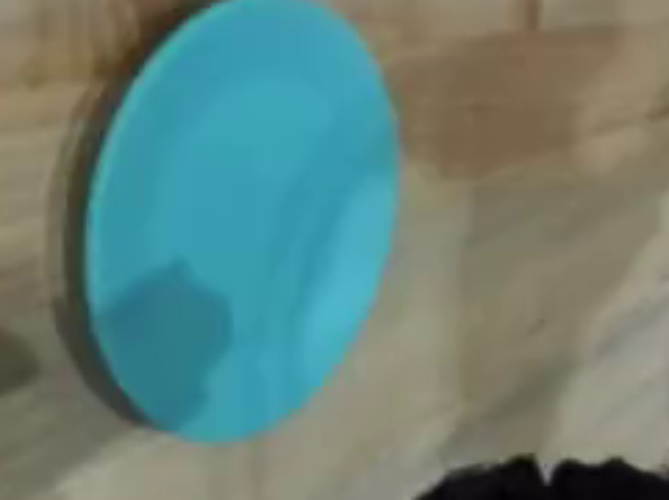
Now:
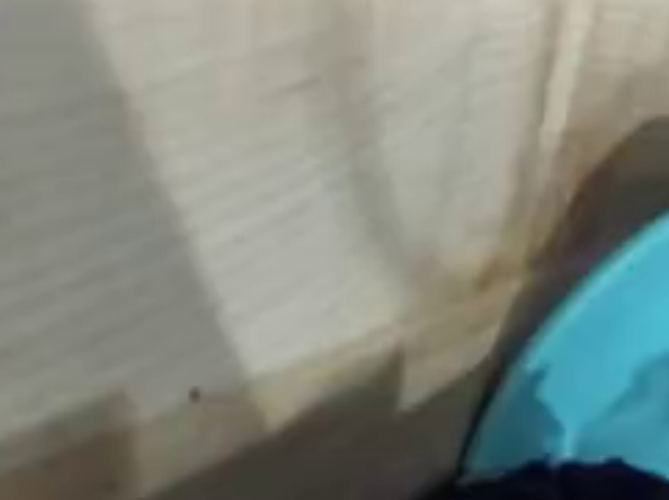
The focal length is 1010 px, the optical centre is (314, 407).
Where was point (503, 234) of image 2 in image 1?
[38, 37]
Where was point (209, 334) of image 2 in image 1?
out of view
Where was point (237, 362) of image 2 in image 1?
out of view
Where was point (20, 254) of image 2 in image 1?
out of view
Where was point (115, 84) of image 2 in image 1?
out of view
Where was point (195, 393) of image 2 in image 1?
out of view
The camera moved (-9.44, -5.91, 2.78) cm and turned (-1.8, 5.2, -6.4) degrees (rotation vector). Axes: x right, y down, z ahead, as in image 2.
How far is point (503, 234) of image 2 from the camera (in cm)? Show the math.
Match in image 1: (38, 37)
Lens distortion: small
Corrected for the turn = (38, 37) rotated by (1.8, -5.2, 6.4) degrees = (-20, -45)
Disparity in x = -20 - 503 = -523 px
Pixels from centre = -20 - 314 = -334 px
Depth = (focal length · move right - pixels from centre · move ahead) / disparity = (1010 · (-9.44) - (-334) · 2.78) / (-523) = (-9534.4 - (-928.52)) / (-523) = -8605.88 / (-523) = 16.5 cm
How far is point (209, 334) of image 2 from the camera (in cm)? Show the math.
Match in image 1: out of view, so can't triangulate
Estimated depth ≈ 11.4 cm
